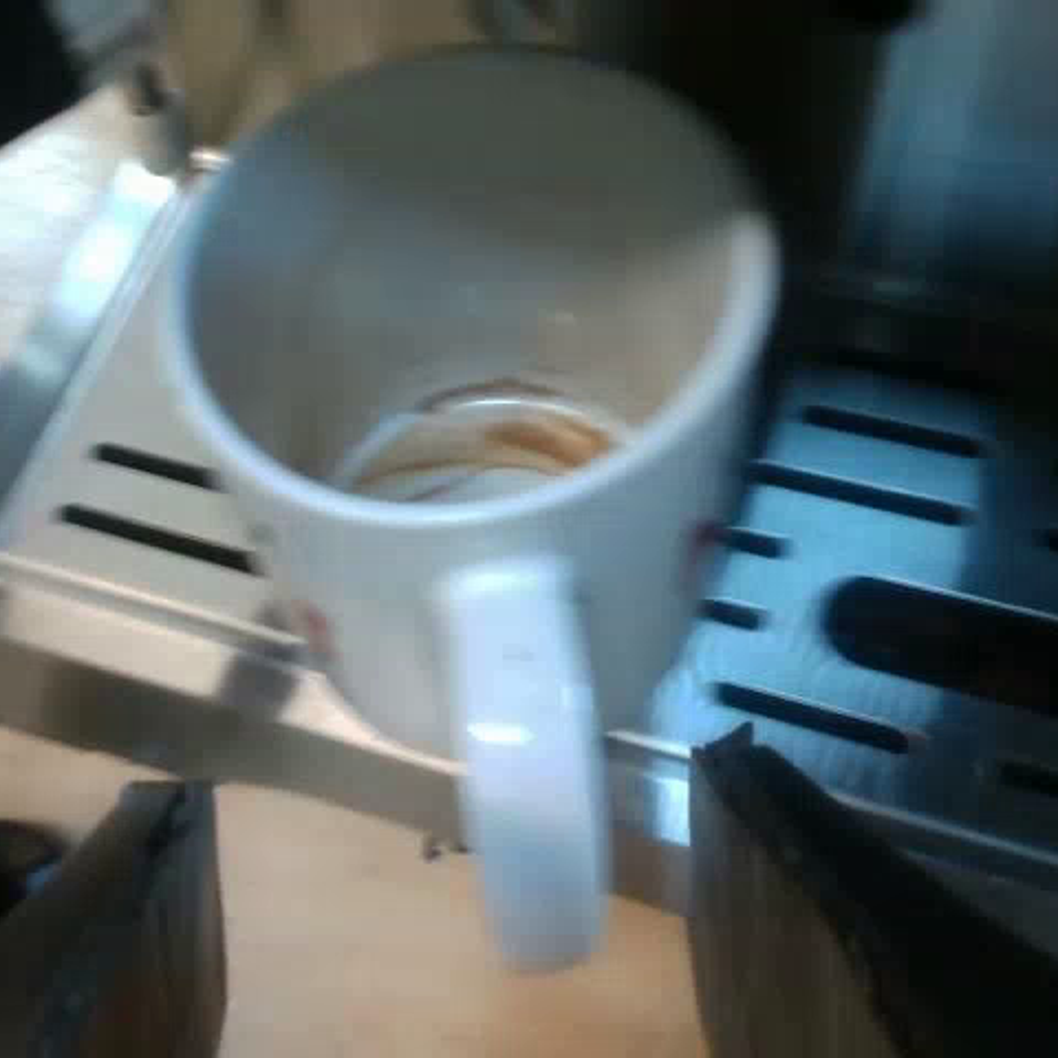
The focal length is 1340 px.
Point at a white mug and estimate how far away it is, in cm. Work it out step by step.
Location: (474, 287)
Endpoints: (186, 405), (699, 558)
Size in the image = √((699 − 186)² + (558 − 405)²) = 535 px
Real size ≈ 8.0 cm
Depth = focal length × real size ÷ size in the image = 1340 × 8.0 ÷ 535 = 20.0 cm
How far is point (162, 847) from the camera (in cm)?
10.4
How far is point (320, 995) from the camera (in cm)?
28.6
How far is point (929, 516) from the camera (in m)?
0.262
